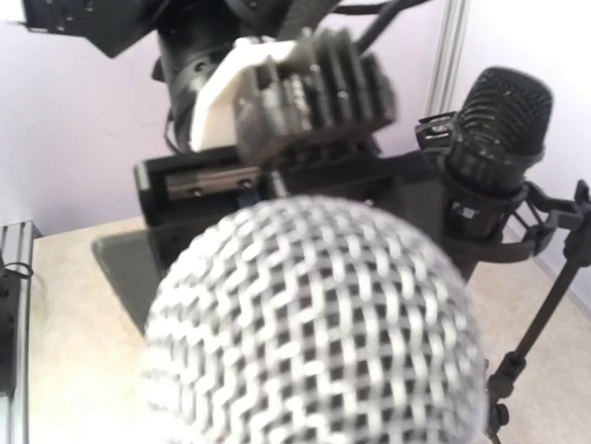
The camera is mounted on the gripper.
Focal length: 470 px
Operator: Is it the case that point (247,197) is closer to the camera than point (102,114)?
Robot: Yes.
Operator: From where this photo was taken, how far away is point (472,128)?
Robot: ~0.221m.
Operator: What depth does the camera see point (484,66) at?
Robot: ~0.719m.
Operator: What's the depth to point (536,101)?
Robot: ~0.200m.
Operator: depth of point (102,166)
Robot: ~0.698m.
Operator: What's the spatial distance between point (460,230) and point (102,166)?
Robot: ~0.598m.
